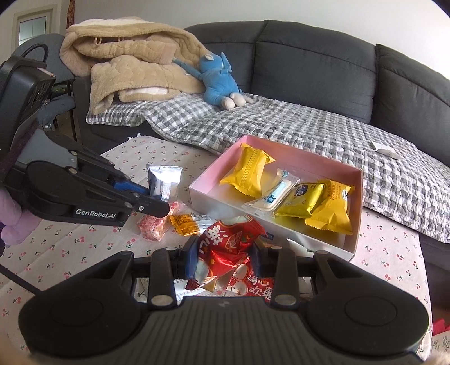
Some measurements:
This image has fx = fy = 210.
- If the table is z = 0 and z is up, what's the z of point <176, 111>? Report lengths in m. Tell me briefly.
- Its height is 0.057 m.
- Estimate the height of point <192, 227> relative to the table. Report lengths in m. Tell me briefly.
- It's 0.024 m up.
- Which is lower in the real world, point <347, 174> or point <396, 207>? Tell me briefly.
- It's point <396, 207>.
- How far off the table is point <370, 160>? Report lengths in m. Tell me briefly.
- It's 0.073 m up.
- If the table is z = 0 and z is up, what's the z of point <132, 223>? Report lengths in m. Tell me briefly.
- It's 0.000 m up.
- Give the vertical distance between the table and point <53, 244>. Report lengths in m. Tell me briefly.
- It's 0.000 m up.
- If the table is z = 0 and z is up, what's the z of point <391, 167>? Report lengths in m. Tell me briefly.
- Its height is 0.073 m.
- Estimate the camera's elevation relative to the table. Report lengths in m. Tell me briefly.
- The camera is at 0.231 m.
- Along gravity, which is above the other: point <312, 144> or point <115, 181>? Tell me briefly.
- Point <115, 181> is higher.
